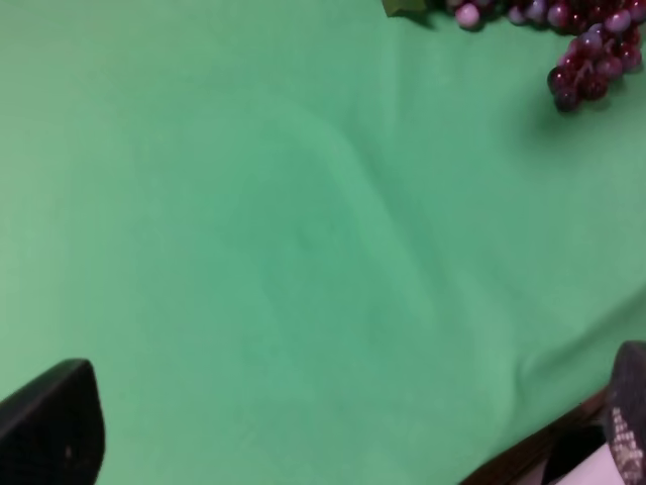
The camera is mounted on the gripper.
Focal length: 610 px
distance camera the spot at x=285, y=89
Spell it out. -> Nineteen inches.
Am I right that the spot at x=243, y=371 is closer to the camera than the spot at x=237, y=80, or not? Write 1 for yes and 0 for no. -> 1
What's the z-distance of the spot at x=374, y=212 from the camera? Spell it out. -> Seventeen inches.
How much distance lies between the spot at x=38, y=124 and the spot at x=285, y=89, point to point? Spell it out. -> Eight inches.
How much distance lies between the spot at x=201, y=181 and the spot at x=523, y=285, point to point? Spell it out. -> Ten inches.
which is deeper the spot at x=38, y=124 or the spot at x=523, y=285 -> The spot at x=38, y=124.
